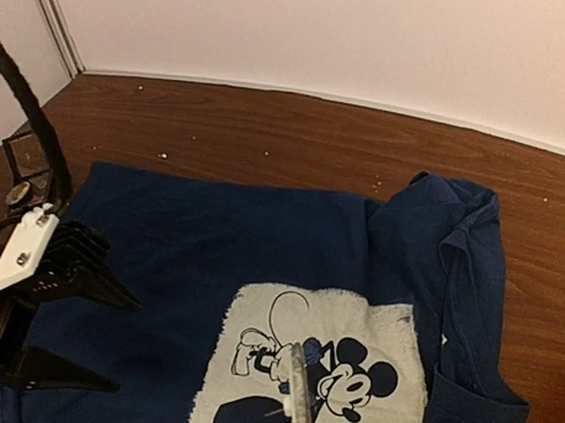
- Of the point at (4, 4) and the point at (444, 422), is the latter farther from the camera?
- No
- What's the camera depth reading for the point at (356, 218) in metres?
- Looking through the camera, the point at (356, 218) is about 0.394 meters away.
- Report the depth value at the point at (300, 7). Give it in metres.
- Relative to the camera, the point at (300, 7) sits at a depth of 0.524 meters.
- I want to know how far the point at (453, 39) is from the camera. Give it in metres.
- The camera depth at the point at (453, 39) is 0.466 meters.
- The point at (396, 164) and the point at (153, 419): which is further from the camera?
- Comparing how far the point at (396, 164) and the point at (153, 419) are from the camera, the farther is the point at (396, 164).
